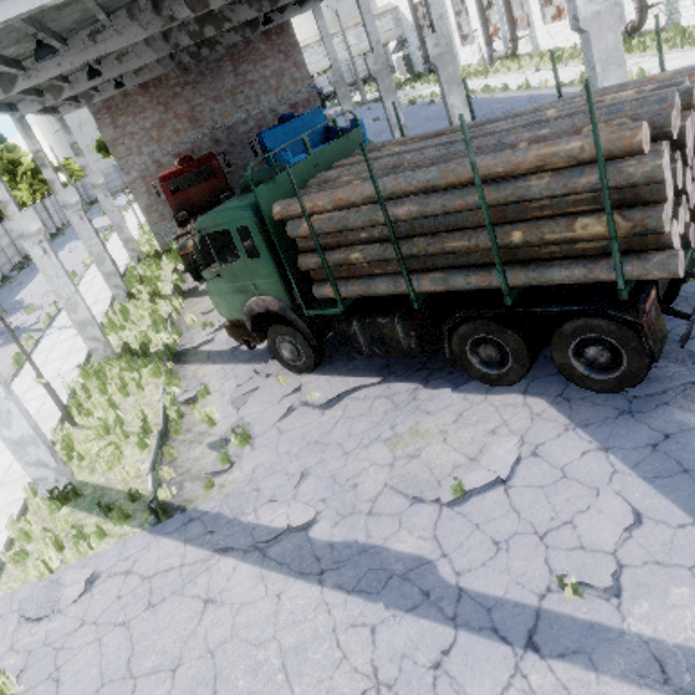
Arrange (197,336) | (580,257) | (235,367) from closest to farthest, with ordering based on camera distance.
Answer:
1. (580,257)
2. (235,367)
3. (197,336)

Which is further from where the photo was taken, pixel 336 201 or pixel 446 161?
pixel 336 201

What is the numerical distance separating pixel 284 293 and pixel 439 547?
5.63 m

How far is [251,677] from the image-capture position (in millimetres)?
6271

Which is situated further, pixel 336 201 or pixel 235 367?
pixel 235 367

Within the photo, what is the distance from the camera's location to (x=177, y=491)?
9.89 m

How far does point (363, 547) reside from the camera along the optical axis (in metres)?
7.37

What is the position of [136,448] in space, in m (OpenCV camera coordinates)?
(-4.43, 2.11, 11.81)

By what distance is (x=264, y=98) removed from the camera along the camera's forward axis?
28.6 m

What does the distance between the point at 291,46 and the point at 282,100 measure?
2493mm

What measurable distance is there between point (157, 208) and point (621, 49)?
2361 centimetres

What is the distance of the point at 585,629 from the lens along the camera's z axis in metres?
5.59

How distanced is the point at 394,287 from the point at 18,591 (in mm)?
7709

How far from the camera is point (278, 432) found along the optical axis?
34.3 ft

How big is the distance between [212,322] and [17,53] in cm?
811

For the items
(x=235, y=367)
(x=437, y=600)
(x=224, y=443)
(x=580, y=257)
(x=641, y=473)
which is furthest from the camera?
(x=235, y=367)

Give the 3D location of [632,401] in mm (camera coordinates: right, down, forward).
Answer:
(3815, 729, 8052)

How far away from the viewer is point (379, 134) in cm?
3751

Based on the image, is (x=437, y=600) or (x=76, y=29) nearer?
(x=437, y=600)

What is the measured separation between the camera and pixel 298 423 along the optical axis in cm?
1048

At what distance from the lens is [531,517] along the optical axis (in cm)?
693

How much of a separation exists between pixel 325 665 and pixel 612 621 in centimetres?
287

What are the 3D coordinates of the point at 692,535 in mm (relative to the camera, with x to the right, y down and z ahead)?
(3456, 1895, 6074)
